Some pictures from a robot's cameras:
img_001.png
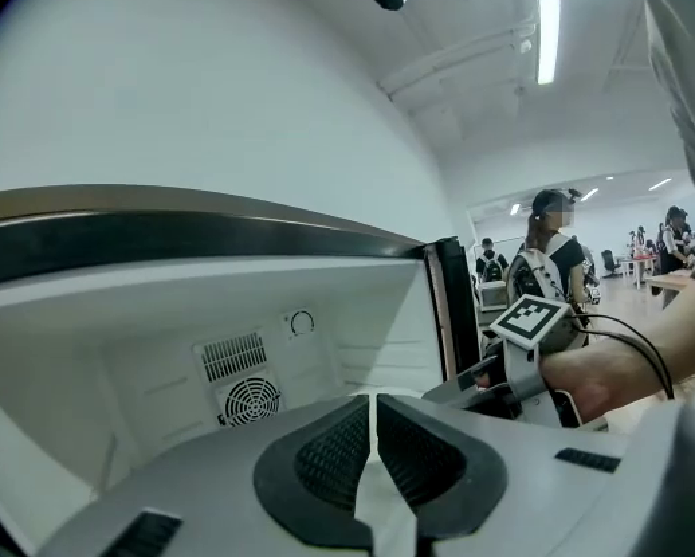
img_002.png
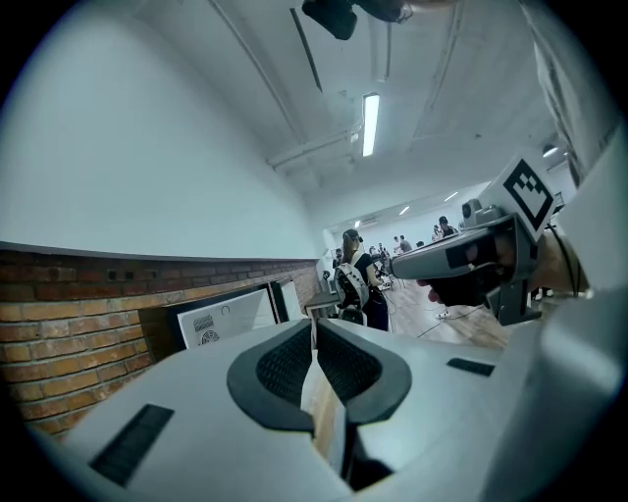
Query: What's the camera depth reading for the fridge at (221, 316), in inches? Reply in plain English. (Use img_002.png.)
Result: Estimated at 21.6 in.
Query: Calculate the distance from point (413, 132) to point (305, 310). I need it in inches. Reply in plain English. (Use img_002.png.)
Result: Straight line: 149.9 in.
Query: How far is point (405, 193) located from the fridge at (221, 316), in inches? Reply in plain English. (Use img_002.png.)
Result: Best guess: 148.9 in.
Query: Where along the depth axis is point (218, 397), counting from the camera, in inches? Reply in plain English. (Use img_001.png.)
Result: Roughly 8.5 in.
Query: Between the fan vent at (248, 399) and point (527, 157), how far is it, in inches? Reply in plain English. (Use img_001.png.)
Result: About 135.7 in apart.
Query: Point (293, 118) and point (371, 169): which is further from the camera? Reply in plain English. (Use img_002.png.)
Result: Point (371, 169), I'd say.
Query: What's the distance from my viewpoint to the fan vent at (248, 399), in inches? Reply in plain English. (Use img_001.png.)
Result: I'd say 9.5 in.
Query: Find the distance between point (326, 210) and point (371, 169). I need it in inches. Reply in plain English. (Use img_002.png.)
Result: My estimate is 56.9 in.
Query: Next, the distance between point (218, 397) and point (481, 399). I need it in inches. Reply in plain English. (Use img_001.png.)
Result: Around 12.2 in, point to point.
